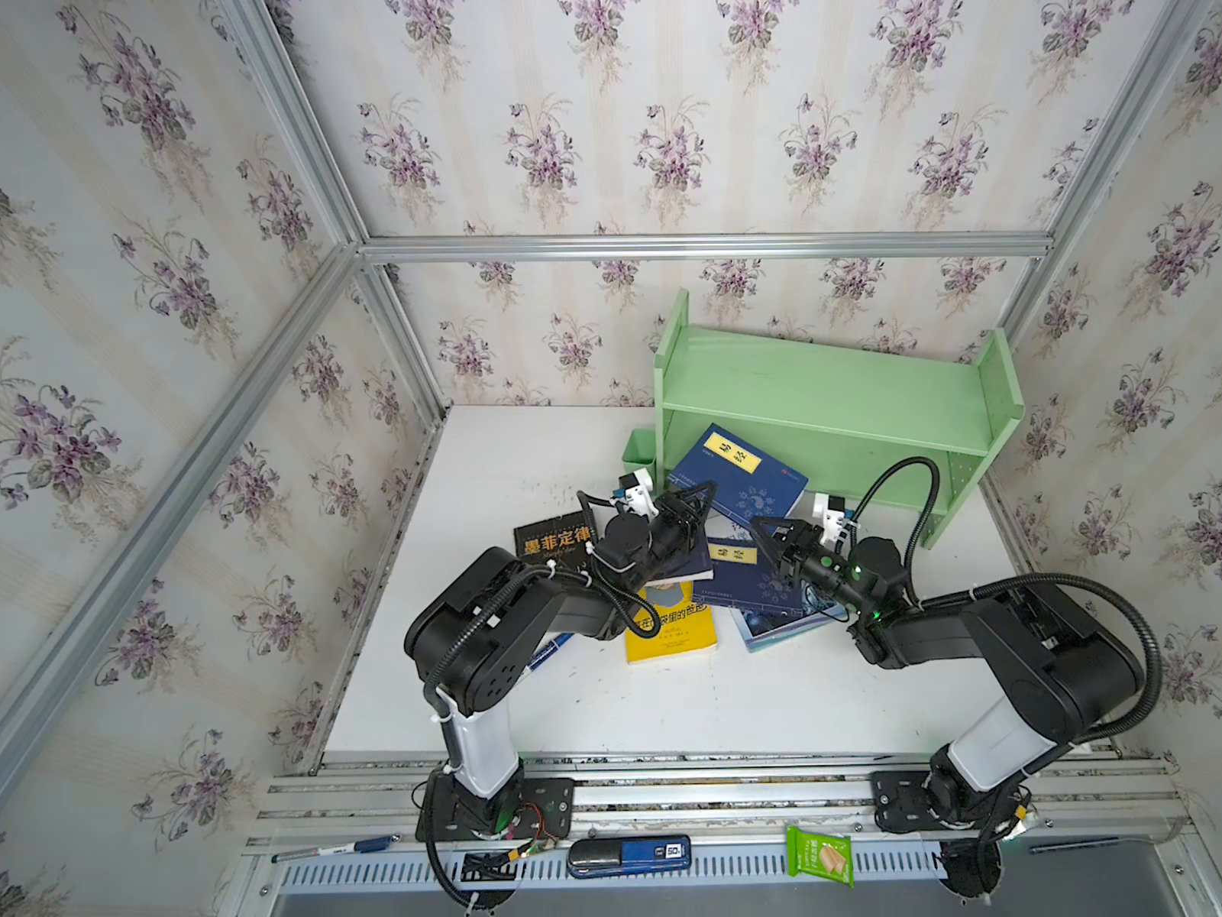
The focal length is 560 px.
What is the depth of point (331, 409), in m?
0.920
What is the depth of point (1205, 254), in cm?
74.0
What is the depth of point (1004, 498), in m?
1.154
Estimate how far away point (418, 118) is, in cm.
87.4
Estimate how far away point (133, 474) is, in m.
0.586
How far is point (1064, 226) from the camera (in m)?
0.951
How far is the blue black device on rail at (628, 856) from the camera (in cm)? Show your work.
Edges: (566, 856), (690, 856)
Physical span ~ 15.0 cm
Span in the image = 690 - 566 = 124 px
Depth = focal length * physical span / span in the image = 560 * 15.0 / 124 = 67.7 cm
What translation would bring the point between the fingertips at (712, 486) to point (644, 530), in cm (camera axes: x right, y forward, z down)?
-9.4, -15.8, 5.0
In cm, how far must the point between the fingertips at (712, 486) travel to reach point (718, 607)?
20.5
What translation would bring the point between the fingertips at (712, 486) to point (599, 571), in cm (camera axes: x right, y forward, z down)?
-15.3, -14.8, 10.3
